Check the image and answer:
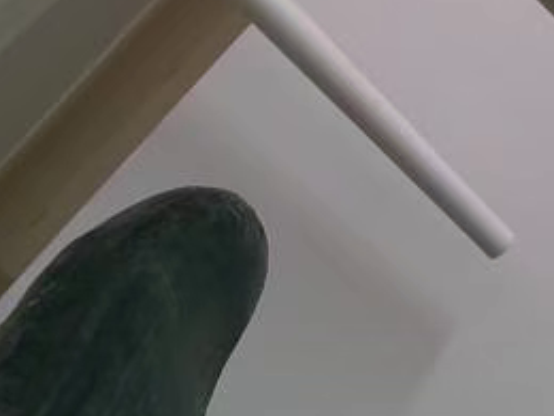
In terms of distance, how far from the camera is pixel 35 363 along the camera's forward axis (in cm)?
6.7

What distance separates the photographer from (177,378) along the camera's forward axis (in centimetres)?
7.9

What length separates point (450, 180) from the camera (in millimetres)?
617

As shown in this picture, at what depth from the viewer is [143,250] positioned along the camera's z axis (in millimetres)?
81

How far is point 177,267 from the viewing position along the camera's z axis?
3.28 inches

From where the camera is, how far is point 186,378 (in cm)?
8.1

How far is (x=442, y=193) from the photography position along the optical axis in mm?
619
